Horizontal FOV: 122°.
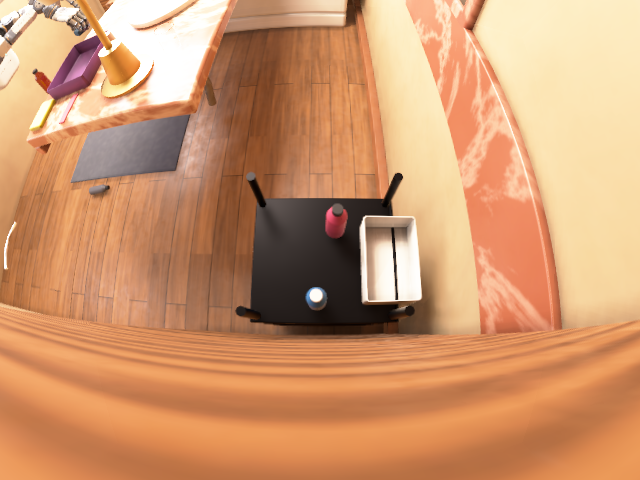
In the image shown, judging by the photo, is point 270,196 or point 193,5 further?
point 270,196

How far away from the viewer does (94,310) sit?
52.36 inches

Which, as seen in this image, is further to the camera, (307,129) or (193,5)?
(307,129)

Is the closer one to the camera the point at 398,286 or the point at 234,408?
the point at 234,408

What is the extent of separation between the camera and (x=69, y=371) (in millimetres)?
77

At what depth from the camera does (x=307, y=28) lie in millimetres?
1970

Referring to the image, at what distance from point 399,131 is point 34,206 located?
254.4 cm

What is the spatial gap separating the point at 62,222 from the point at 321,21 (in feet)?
7.861

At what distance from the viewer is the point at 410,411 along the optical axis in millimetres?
72

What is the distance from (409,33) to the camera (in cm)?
92.2

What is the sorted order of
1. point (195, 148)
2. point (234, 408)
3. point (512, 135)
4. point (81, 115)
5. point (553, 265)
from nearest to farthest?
point (234, 408) → point (553, 265) → point (512, 135) → point (81, 115) → point (195, 148)

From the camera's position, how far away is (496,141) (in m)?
0.460

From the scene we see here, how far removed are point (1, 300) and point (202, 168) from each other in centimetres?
197.7

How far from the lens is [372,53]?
5.517 feet

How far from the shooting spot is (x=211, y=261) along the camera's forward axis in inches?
55.86

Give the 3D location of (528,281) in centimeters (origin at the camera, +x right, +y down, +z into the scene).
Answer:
(32.1, 6.4, 38.2)

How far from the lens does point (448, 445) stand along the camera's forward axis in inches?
1.76

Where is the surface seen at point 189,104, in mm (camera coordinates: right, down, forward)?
(-346, -360, 688)

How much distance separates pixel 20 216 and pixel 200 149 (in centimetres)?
169.5

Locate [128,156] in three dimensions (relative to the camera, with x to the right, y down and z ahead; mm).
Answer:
(-1233, -538, 1607)

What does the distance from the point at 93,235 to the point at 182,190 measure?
2.177ft

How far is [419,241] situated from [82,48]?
1.564 meters

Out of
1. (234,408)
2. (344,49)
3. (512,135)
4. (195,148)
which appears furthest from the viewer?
(344,49)
